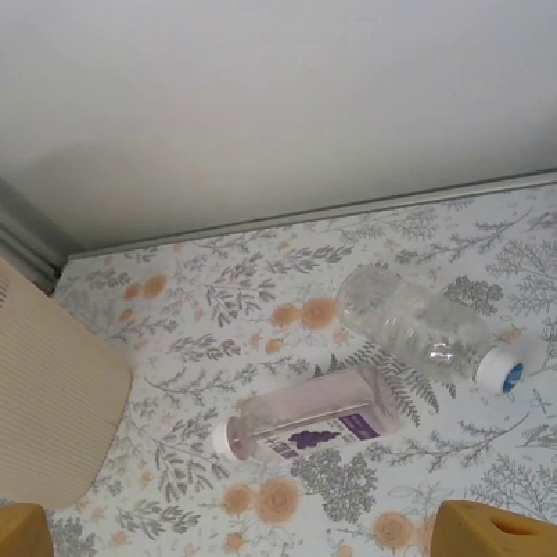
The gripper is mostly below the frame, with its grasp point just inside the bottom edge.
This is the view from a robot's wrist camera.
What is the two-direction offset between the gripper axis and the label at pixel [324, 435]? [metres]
0.072 m right, 0.209 m down
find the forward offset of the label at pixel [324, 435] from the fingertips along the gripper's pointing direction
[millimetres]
303 mm
